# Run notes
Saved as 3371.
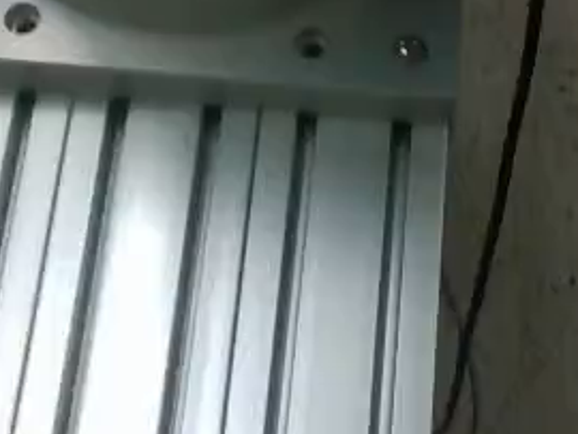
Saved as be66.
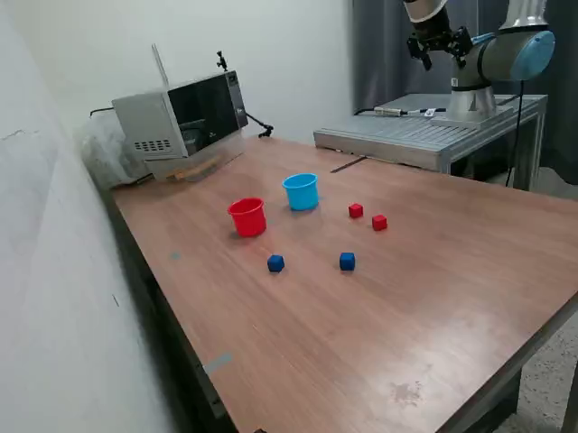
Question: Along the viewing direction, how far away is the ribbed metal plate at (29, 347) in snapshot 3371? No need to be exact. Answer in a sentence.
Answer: It's 0.39 m away.

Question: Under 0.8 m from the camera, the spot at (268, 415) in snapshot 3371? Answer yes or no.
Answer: Yes

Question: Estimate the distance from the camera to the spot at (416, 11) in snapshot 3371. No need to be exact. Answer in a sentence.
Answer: The camera is 0.40 m from the spot at (416, 11) in snapshot 3371.

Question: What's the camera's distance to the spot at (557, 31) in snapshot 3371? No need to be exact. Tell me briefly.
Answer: Roughly 1.32 m.

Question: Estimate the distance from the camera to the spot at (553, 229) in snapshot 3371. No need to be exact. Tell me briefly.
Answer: Estimated at 1.24 m.

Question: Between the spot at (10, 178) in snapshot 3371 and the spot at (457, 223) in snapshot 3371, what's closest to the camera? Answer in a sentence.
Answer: Pretty sure it's the spot at (10, 178) in snapshot 3371.

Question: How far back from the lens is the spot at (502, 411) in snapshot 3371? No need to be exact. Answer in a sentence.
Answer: The camera is 1.18 m from the spot at (502, 411) in snapshot 3371.

